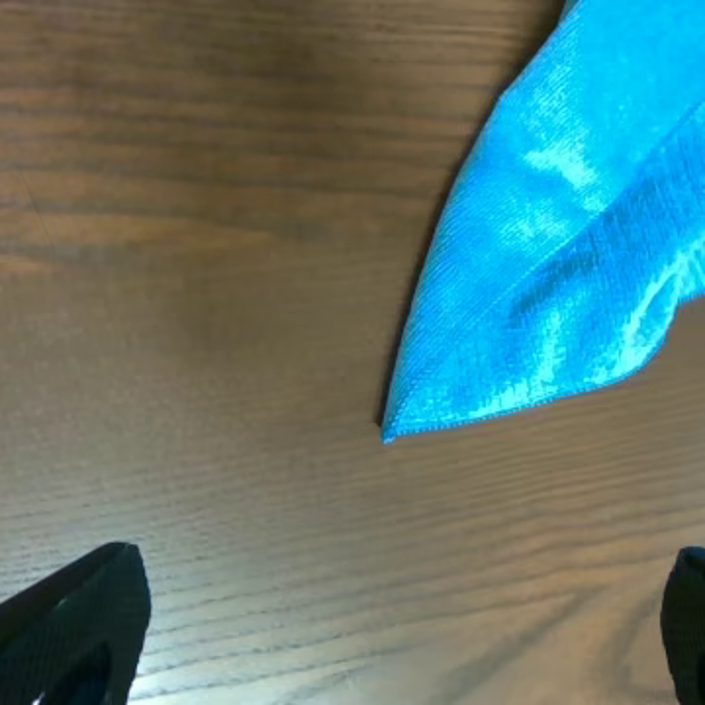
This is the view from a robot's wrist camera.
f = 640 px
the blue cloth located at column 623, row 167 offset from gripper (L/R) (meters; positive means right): 0.104
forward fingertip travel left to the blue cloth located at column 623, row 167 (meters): 0.233
